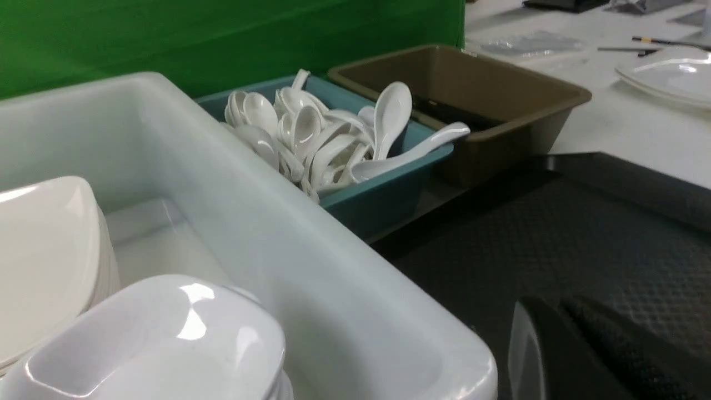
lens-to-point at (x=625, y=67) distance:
929 millimetres.
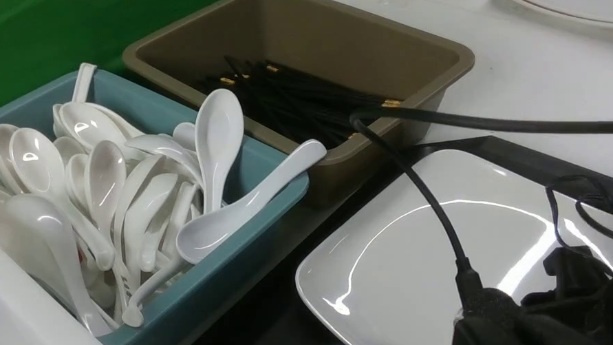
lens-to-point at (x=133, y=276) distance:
445 millimetres.
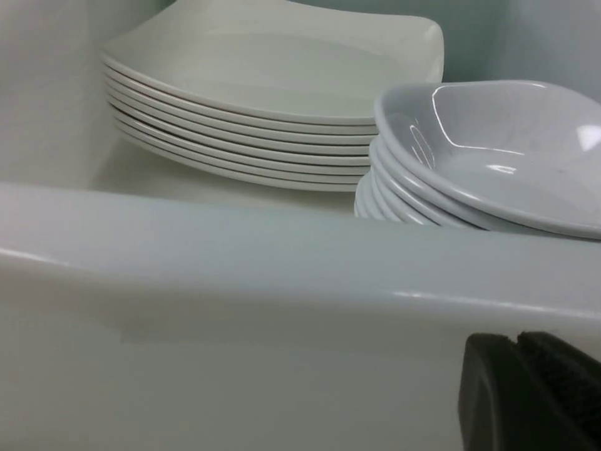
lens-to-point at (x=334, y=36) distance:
512 millimetres.
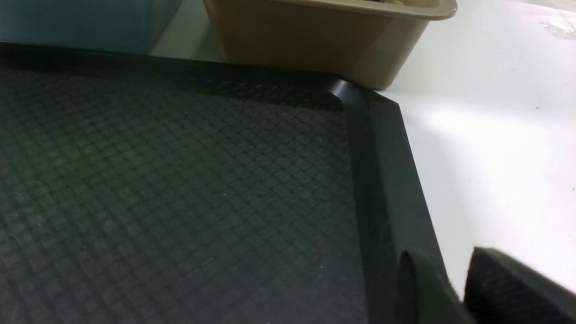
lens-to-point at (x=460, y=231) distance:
277 millimetres.
